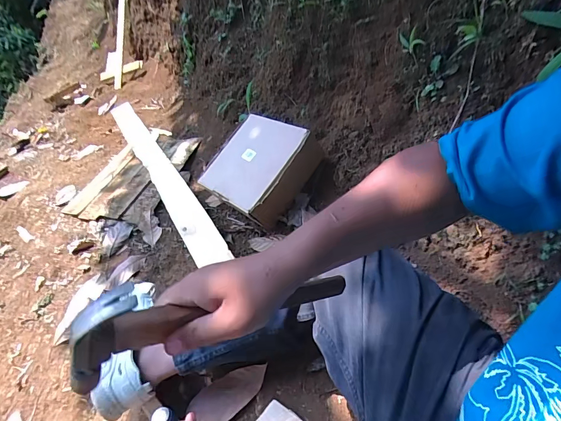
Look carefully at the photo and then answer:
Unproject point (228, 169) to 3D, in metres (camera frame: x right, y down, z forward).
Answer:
(-0.141, -0.110, 0.959)

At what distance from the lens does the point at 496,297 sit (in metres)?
0.629

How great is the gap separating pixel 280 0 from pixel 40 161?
117.3 centimetres

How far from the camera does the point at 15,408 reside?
73.9 centimetres

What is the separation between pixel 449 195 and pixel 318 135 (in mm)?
685

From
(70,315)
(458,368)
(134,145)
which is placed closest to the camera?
(458,368)

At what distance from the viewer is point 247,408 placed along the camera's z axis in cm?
63.8

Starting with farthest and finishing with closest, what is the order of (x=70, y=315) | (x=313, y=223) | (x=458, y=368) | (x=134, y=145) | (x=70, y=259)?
(x=134, y=145), (x=70, y=259), (x=70, y=315), (x=458, y=368), (x=313, y=223)

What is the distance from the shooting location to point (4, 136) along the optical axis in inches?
71.41

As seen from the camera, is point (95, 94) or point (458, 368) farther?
point (95, 94)

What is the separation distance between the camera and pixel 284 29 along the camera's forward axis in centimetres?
106.1

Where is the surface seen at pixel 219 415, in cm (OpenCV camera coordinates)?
(-10.9, 36.3, 63.1)

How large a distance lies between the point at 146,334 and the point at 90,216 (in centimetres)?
98.2

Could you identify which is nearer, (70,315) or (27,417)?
(27,417)

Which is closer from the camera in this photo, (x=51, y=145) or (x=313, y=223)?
(x=313, y=223)

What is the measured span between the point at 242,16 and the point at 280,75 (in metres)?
0.521

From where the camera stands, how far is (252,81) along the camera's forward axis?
1.161 m

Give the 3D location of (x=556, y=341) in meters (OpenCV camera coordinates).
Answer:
(0.185, 0.088, 0.241)

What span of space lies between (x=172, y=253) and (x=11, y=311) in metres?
0.430

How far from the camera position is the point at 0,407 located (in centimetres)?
75.1

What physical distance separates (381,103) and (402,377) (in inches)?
23.40

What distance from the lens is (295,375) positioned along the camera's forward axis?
25.96 inches

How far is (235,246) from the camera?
91.2cm
